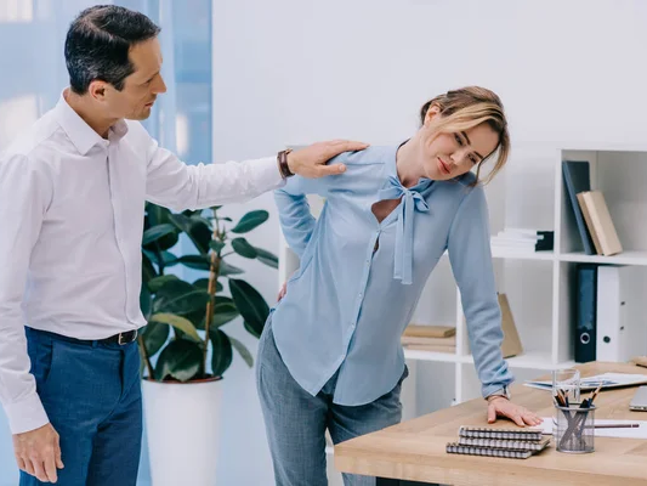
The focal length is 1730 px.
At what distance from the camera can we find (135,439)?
362 centimetres

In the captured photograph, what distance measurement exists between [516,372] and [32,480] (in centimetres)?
333

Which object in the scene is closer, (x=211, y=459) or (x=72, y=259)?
(x=72, y=259)

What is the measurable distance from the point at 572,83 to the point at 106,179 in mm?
3071

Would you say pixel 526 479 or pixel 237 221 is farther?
pixel 237 221

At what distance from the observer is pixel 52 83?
6327mm

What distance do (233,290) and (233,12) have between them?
1280 mm

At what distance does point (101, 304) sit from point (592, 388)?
4.00 ft

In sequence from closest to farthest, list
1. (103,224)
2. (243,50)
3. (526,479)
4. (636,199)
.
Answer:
(526,479) < (103,224) < (636,199) < (243,50)

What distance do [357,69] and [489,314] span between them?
10.8ft

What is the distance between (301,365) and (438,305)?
2.89 meters

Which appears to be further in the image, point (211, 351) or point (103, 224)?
point (211, 351)

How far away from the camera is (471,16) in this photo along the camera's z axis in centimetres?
644

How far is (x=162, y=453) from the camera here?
6634 mm

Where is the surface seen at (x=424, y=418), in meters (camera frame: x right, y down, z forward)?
(0.21, 0.36, 3.53)

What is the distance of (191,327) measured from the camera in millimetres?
6336

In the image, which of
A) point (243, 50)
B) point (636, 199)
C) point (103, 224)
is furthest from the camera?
point (243, 50)

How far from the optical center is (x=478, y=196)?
12.1ft

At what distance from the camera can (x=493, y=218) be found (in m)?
6.48

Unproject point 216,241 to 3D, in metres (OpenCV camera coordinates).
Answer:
(-0.40, -0.01, 6.49)

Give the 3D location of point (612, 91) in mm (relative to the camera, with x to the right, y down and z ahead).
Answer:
(1019, -533, 6112)

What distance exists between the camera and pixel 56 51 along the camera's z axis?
6.36 m

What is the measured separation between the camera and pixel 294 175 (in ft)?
13.5
